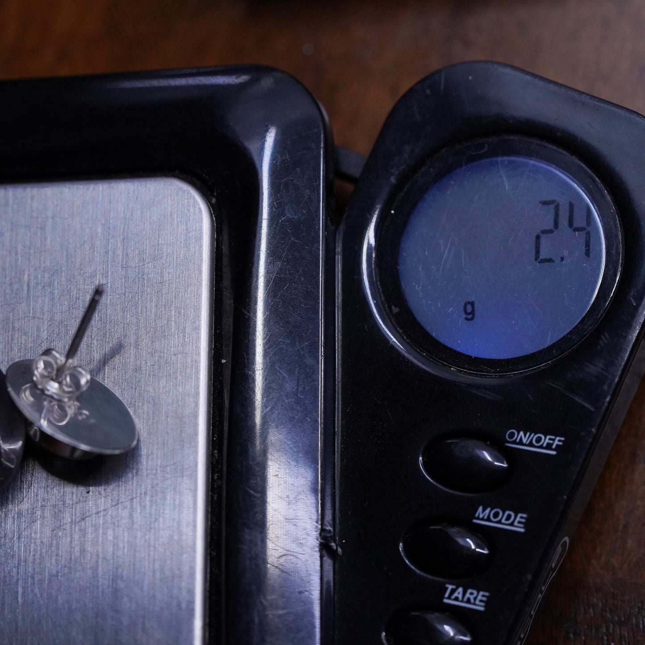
In the real world, how wide is the round display bezel at (405, 210)?
(A) 23 mm (B) 11 mm

(A)

In the real world, how wide is the blue backlit display at (501, 256)? I need it in mm. Roughly is fine.

19 mm

Tell me the distance from the viewpoint to the oval black button at (465, 464).
(A) 188 mm (B) 384 mm (C) 92 mm

(C)

